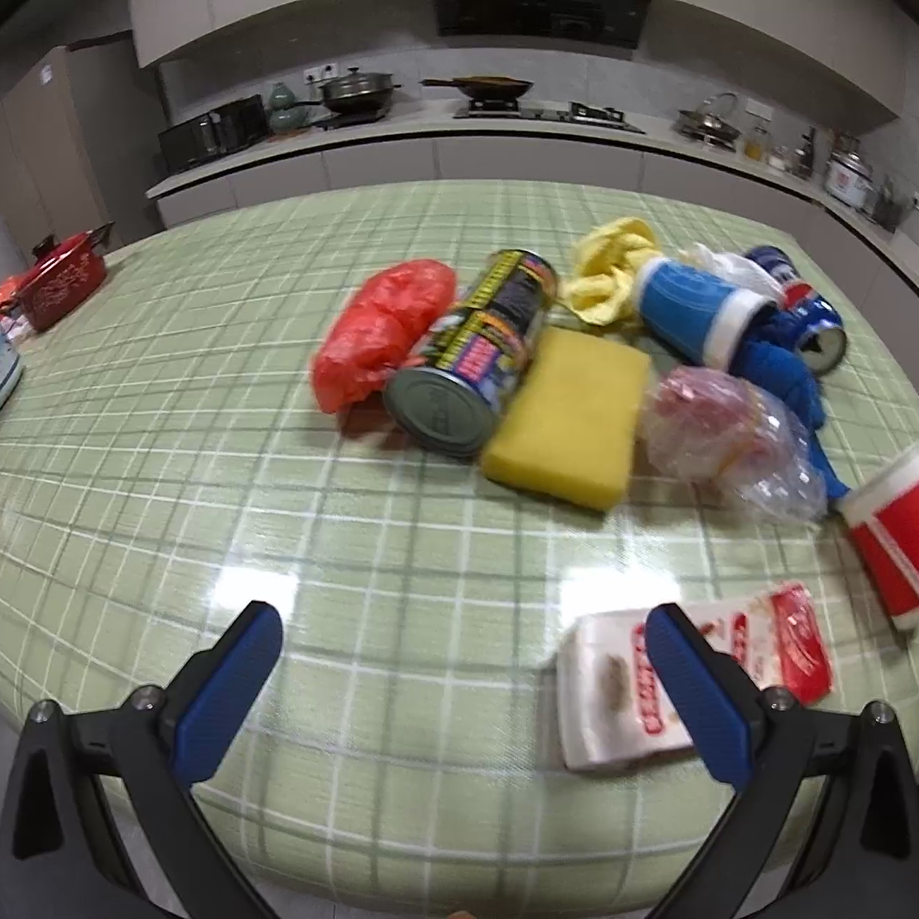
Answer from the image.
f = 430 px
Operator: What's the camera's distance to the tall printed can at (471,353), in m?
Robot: 0.185 m
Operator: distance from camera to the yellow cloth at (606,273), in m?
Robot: 0.266 m
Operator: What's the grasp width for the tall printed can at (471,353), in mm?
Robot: 50 mm
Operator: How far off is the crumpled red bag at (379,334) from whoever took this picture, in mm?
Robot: 201 mm
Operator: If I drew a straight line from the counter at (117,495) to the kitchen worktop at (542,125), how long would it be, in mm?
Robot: 1679 mm
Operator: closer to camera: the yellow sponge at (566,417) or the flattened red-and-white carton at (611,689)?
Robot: the flattened red-and-white carton
